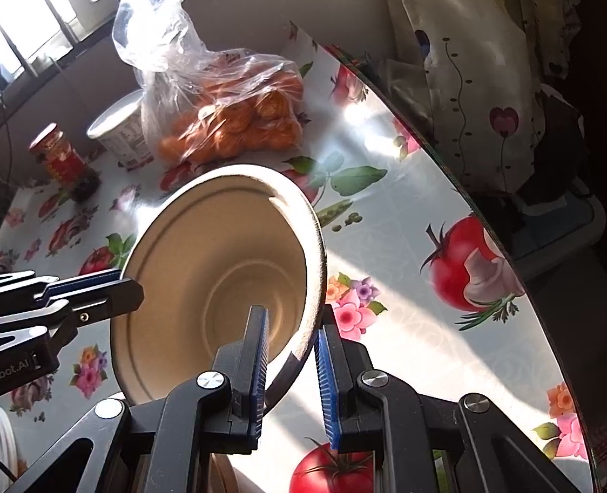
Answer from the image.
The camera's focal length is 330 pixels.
How far is the beige paper bowl at (222, 288) from me, looking through this camera? [centimeters] -> 18.4
How far is the spot at pixel (206, 120) from me, looking through this camera? [centimeters] -> 34.9
How far is the spot at pixel (57, 308) from me, looking through this camera? [centimeters] -> 12.2
How far is the spot at pixel (382, 347) from me, looking through this camera? [centimeters] -> 20.0
